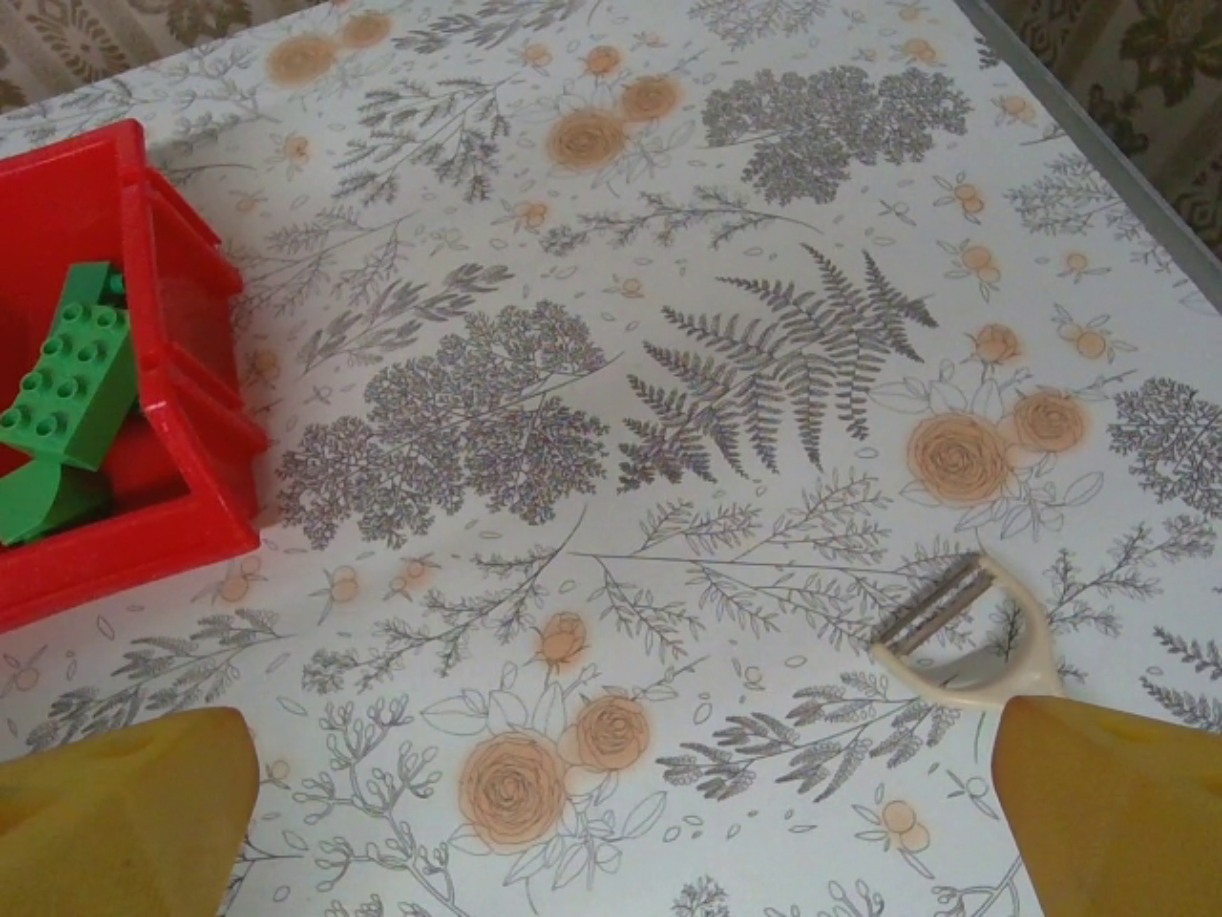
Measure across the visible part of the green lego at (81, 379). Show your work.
Real size ≈ 6.3 cm
Opposite edges: (42, 455), (118, 310)
Size in the image = √((118 − 42)² + (455 − 310)²) = 164 px
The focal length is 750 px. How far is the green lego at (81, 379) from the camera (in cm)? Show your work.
Depth = focal length × real size ÷ size in the image = 750 × 6.3 ÷ 164 = 28.8 cm
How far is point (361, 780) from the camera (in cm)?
27.6
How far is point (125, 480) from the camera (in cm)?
32.8
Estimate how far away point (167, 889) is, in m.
0.077
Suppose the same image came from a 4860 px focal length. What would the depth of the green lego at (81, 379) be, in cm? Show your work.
Depth = focal length × real size ÷ size in the image = 4860 × 6.3 ÷ 164 = 186.7 cm
